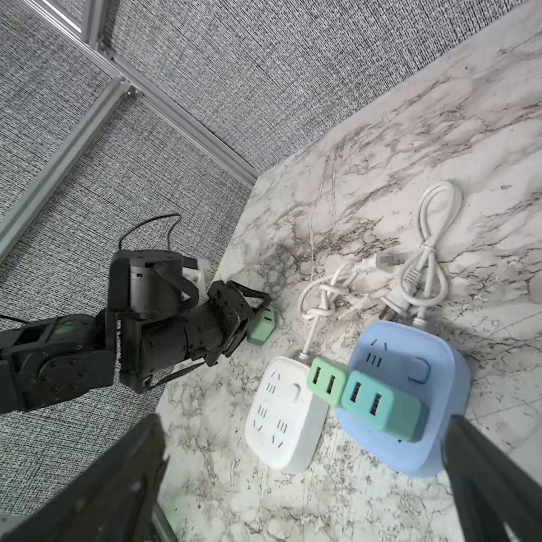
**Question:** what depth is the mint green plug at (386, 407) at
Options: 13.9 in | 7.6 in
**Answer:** 7.6 in

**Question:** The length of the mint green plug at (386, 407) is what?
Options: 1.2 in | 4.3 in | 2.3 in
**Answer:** 2.3 in

